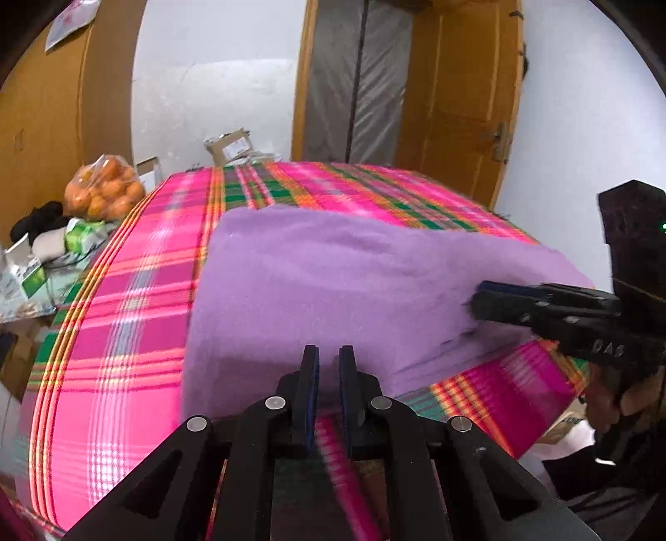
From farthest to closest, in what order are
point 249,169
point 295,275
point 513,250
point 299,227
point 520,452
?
1. point 249,169
2. point 513,250
3. point 299,227
4. point 295,275
5. point 520,452

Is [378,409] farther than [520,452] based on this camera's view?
No

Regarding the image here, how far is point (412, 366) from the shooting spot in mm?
146

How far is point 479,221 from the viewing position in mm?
428

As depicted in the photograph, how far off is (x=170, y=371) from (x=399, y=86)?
210.0 centimetres

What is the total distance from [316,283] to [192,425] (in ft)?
0.435

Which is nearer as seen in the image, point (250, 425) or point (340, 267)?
point (250, 425)

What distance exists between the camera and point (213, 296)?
0.534 feet

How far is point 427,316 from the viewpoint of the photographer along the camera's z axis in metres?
0.167

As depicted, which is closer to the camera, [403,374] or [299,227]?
[403,374]

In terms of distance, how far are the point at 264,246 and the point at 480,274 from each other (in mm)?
208

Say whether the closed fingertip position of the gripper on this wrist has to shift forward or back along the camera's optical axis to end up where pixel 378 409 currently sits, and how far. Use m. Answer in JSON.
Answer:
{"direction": "back", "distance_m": 0.056}

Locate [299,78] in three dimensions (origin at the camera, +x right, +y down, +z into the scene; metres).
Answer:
(-0.178, -1.135, 1.053)

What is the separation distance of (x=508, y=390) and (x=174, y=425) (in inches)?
8.33

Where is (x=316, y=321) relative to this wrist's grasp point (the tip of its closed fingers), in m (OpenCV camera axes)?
(-0.009, -0.014, 0.026)

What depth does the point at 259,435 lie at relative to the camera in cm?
6.3

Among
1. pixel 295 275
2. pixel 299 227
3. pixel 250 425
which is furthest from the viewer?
pixel 299 227

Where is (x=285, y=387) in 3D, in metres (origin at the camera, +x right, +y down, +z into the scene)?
(-0.018, 0.038, 0.092)

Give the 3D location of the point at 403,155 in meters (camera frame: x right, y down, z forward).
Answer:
(0.526, -0.954, 1.650)

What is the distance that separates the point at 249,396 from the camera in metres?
0.120

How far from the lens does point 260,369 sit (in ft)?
0.429

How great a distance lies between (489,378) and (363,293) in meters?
0.111

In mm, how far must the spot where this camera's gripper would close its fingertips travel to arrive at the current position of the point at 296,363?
20

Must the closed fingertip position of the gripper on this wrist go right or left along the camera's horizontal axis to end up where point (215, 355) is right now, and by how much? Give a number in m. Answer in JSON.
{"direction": "left", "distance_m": 0.066}

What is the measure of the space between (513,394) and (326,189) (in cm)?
41.9

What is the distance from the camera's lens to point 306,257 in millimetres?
207

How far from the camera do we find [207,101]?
991mm
